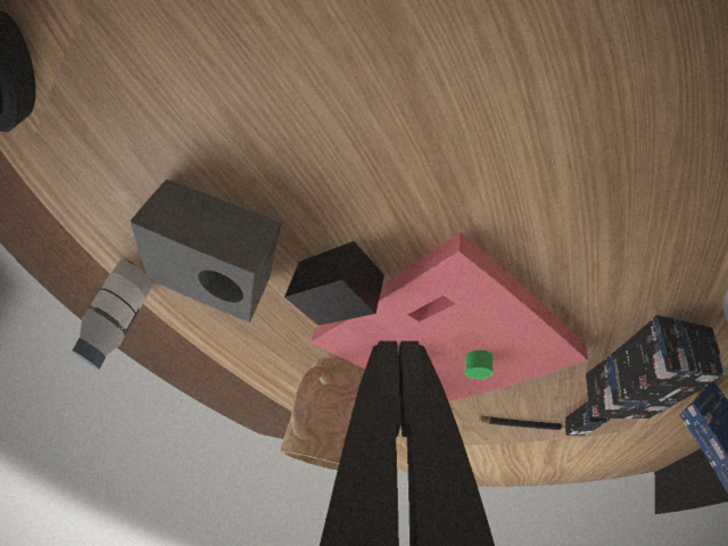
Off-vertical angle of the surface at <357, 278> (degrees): 0
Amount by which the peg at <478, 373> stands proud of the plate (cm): 1.3
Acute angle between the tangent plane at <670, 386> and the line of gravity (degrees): 90
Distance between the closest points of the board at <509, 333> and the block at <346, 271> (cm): 0.5
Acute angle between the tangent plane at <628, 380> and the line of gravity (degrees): 0
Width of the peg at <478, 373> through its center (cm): 1.9
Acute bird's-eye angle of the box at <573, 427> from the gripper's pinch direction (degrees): 85
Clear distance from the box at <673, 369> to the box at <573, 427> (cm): 5.8
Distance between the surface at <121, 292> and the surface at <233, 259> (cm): 16.8
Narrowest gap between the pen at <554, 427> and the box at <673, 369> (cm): 14.2
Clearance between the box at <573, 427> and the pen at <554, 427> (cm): 2.3
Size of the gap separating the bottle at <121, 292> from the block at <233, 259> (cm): 8.4
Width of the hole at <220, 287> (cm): 2.8
